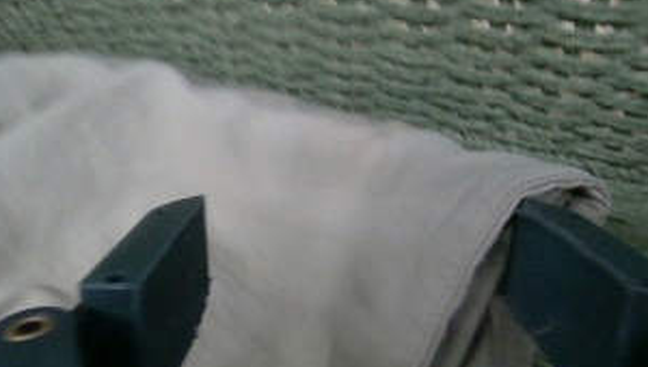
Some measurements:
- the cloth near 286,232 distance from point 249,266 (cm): 1.8
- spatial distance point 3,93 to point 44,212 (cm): 6.8
